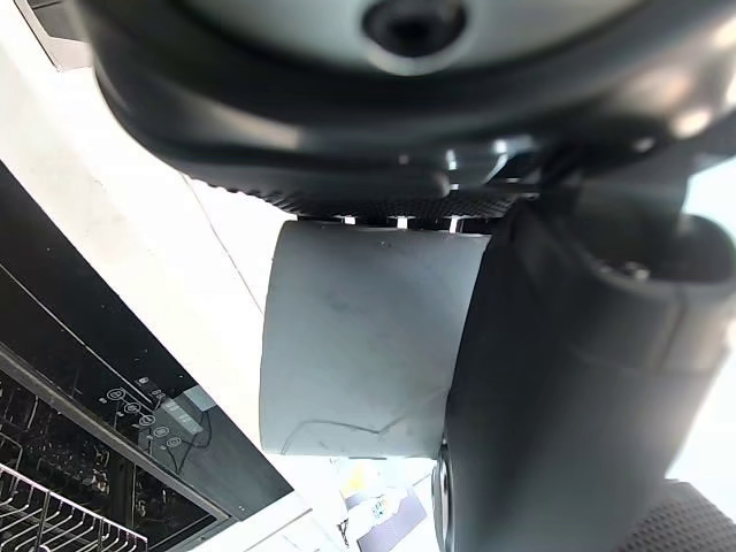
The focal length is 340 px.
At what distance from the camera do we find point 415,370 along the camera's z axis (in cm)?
7.2

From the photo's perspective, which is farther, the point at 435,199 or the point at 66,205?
the point at 66,205

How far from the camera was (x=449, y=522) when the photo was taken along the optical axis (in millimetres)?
74

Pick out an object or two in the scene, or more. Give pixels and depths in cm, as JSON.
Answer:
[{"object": "cup", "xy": [358, 334], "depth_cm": 7.3}]

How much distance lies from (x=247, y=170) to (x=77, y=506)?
0.572 meters

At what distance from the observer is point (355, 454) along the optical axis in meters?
0.077

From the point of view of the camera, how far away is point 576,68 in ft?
0.127

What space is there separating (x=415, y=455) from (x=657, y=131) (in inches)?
2.73

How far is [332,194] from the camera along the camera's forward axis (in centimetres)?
6.1

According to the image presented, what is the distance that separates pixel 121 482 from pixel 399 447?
0.515 m

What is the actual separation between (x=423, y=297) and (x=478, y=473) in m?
0.035

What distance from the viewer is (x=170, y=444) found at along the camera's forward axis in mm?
417

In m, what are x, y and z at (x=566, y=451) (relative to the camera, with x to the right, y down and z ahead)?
(0.024, 0.021, 0.046)

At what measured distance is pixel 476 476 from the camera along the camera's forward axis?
0.061 metres

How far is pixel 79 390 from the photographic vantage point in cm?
33.0

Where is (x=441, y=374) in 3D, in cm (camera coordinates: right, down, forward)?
(1.2, 1.7, 7.2)

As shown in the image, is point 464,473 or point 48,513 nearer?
point 464,473

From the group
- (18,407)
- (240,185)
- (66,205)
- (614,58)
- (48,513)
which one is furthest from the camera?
(48,513)
